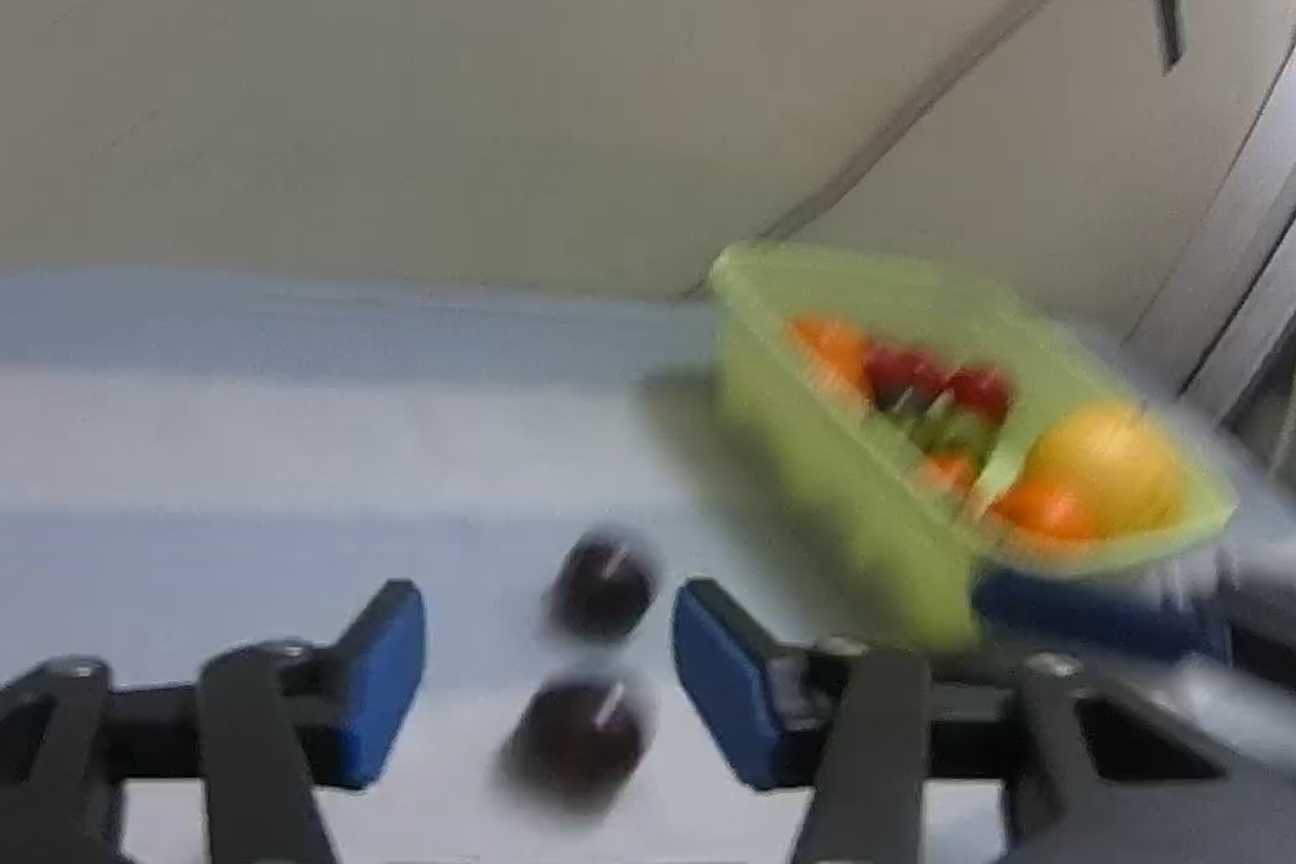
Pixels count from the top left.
the dark fruit seen at <602, 596> width (inches): 1
sensor-to-dark fruit seen at <602, 596> distance (inches): 9
point-to-point distance the light green basket seen at <910, 544>–the dark fruit seen at <602, 596> (inches): 3
